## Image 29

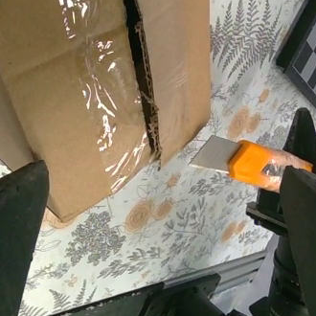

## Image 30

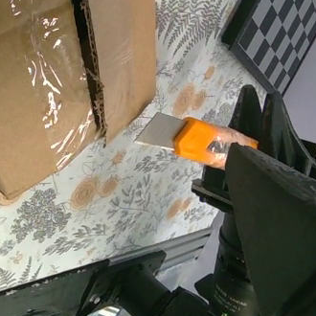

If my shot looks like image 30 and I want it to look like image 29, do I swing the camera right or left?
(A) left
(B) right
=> A
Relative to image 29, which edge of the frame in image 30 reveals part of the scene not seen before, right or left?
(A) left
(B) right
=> B
